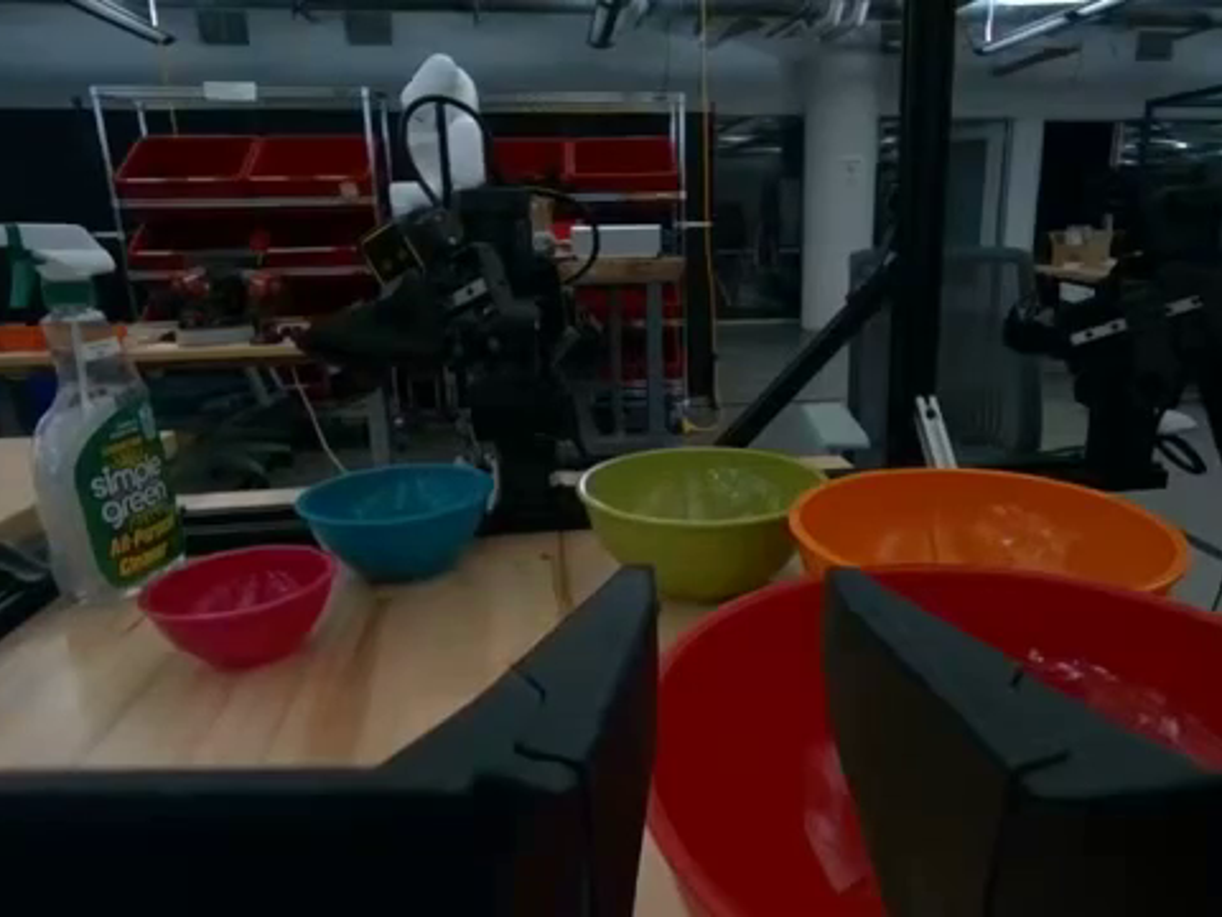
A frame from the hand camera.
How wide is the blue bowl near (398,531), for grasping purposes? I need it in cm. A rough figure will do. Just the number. 12
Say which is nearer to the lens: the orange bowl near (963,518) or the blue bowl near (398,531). orange bowl
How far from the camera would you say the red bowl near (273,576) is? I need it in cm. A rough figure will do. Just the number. 58
